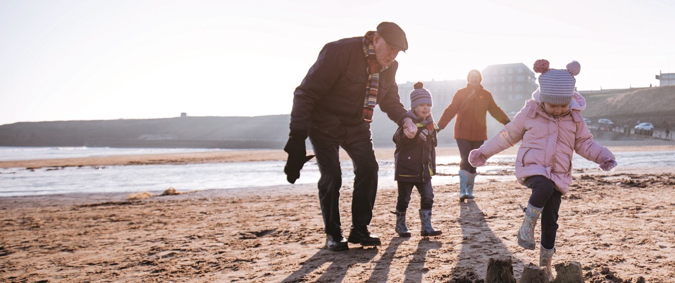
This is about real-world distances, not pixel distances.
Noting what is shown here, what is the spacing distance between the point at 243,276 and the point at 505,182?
7213mm

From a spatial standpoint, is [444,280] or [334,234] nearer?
[444,280]

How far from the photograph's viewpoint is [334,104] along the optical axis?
3818 mm

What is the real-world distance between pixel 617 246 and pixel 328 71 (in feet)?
8.72

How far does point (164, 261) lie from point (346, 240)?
5.13 feet

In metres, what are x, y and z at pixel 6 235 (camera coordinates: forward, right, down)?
(5.68, -4.01, 1.13)

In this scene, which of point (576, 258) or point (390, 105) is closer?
point (576, 258)

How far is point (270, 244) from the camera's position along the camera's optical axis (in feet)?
14.5

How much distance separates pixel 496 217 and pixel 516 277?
7.96ft

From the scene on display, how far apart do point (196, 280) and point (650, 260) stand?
10.6 ft

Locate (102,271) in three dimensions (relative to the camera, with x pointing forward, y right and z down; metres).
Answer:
(3.78, -1.90, 1.05)

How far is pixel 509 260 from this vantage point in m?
2.38

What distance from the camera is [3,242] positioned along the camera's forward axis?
5184 mm

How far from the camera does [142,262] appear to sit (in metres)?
4.01

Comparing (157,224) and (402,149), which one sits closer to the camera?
(402,149)

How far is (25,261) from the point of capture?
427 centimetres

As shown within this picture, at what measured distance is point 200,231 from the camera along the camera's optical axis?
209 inches

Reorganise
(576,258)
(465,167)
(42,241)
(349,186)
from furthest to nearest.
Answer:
(349,186) → (465,167) → (42,241) → (576,258)

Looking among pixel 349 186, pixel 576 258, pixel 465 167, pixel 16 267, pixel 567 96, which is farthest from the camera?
pixel 349 186

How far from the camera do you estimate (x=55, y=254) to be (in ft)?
14.7

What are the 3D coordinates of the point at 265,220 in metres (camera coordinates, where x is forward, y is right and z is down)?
(5.80, -0.89, 0.98)

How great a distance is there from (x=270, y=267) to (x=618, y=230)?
3.15m

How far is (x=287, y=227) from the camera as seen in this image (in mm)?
5270
